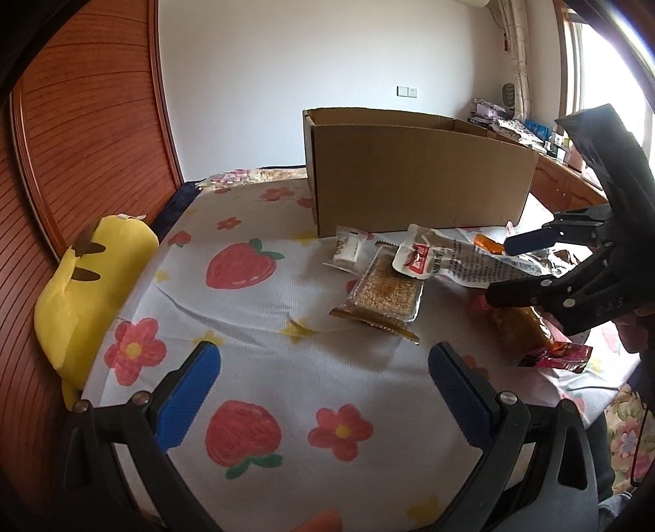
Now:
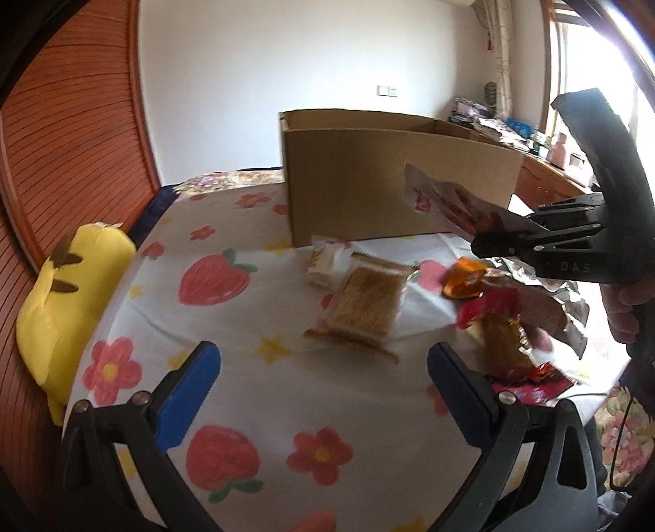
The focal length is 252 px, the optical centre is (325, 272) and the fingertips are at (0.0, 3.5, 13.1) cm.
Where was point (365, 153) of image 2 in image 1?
[388, 150]
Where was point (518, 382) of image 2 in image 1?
[537, 359]
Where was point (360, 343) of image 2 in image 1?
[383, 324]
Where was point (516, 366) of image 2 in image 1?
[532, 347]
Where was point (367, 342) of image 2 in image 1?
[389, 323]
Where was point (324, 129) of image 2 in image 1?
[349, 125]
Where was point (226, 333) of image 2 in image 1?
[252, 315]
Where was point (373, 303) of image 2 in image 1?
[396, 288]
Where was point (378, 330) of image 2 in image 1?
[400, 312]
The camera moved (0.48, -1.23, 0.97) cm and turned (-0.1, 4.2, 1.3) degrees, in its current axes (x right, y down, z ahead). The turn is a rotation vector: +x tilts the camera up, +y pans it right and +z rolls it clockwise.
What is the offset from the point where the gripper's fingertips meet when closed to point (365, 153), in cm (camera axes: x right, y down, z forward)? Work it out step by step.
Same point in image 1: (388, 150)
Lens distortion: too large to triangulate
Depth ≈ 20.5 cm
Right of the camera ≈ 3.6 cm
Down from the camera ≈ -10.6 cm
From the fingertips = (right, down, depth) - fingertips = (3.6, -10.6, 20.5) - (0.0, 3.5, 13.1) = (3.6, -14.1, 7.4) cm
Between the fingers? no
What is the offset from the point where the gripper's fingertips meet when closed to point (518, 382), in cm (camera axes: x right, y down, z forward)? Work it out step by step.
Same point in image 1: (537, 359)
Lens distortion: too large to triangulate
Depth ≈ 11.8 cm
Right of the camera ≈ 12.9 cm
Down from the camera ≈ 7.4 cm
From the fingertips = (right, down, depth) - fingertips = (12.9, 7.4, 11.8) - (0.0, 3.5, 13.1) = (12.9, 3.9, -1.3) cm
Between the fingers? no
